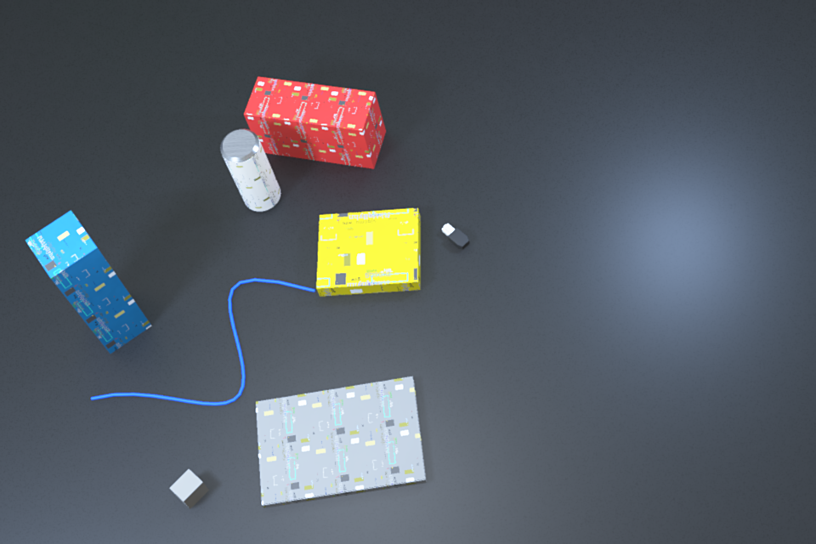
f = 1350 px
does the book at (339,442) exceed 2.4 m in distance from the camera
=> no
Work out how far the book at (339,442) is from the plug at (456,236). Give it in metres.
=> 0.32 m
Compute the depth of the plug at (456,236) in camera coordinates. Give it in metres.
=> 1.81 m
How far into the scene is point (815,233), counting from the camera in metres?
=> 1.75 m
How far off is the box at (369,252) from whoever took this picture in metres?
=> 1.80 m
